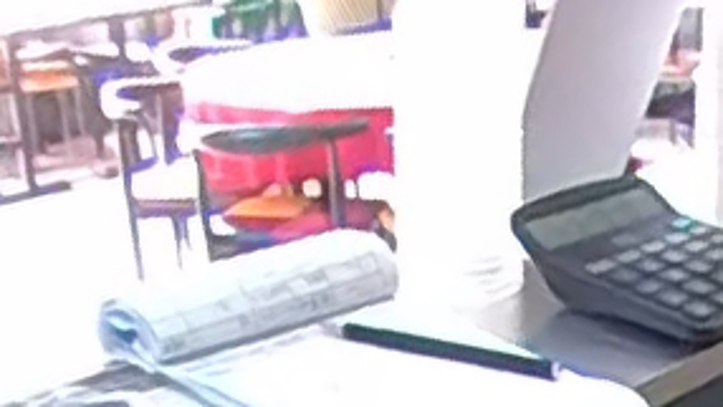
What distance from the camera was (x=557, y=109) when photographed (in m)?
0.83

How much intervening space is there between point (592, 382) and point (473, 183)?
0.19 m

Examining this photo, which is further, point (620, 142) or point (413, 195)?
point (620, 142)

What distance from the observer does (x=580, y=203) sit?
32.05 inches

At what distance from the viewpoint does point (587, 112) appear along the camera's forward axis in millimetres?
859

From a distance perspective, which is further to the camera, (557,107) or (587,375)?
(557,107)

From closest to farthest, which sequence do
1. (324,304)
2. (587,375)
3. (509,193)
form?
(587,375)
(324,304)
(509,193)

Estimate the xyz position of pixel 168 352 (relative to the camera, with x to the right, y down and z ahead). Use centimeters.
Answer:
(-9.3, 7.2, 70.0)

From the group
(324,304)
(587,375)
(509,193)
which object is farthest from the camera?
(509,193)

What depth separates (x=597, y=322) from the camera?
28.93 inches

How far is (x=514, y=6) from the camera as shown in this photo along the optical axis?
72.3 cm

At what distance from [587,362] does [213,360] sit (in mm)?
184

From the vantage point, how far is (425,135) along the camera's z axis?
775 millimetres

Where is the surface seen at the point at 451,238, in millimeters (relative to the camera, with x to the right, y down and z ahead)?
(54, 21, 868)

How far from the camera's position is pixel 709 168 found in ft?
3.24

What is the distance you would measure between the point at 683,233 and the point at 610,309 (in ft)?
0.30

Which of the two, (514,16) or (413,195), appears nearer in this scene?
(514,16)

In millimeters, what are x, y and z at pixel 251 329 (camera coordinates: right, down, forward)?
(-55, 63, 726)

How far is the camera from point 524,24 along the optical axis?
74.2cm

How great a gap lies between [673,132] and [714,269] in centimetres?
19.9

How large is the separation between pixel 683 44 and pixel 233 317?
1.172 feet

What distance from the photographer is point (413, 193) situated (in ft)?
2.68
